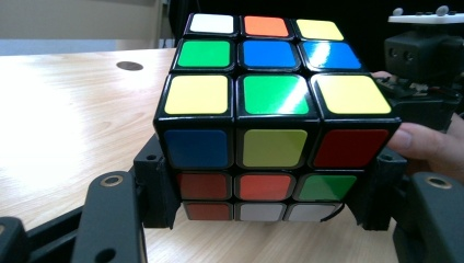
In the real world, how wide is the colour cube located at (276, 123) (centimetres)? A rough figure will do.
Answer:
7 cm or so.
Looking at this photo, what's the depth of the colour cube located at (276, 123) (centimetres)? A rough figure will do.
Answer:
Roughly 6 cm from the viewpoint.
